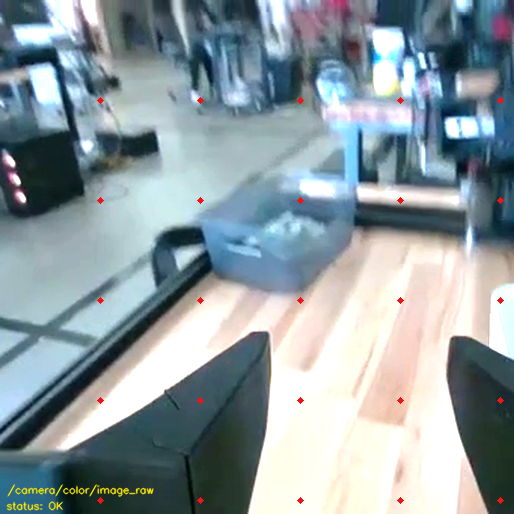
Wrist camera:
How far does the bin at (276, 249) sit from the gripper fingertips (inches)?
Approximately 17.4 inches
